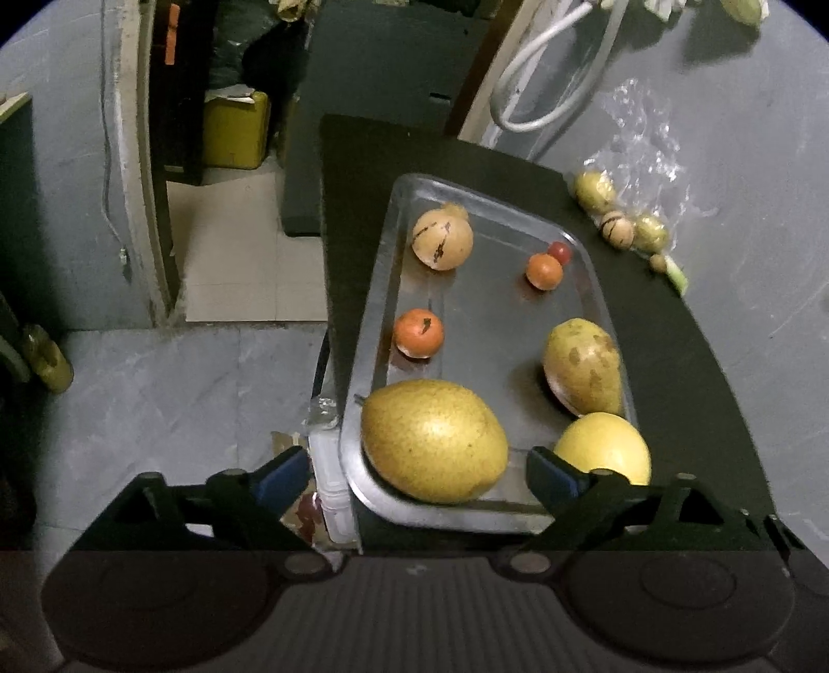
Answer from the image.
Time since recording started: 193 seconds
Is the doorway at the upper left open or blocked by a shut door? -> The doorway is open, showing the tiled floor beyond it.
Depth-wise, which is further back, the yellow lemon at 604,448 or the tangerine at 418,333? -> the tangerine
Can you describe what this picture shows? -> A gripper reaches toward a metal tray holding yellow, tan, orange and red fruit-like items on a dark table, with more produce and a clear plastic bag by a grey wall and a doorway in the background.
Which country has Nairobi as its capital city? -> Nairobi is the capital city of Kenya.
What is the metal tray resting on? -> The metal tray is resting on a dark tabletop.
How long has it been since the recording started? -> It has been 193 seconds since the recording started.
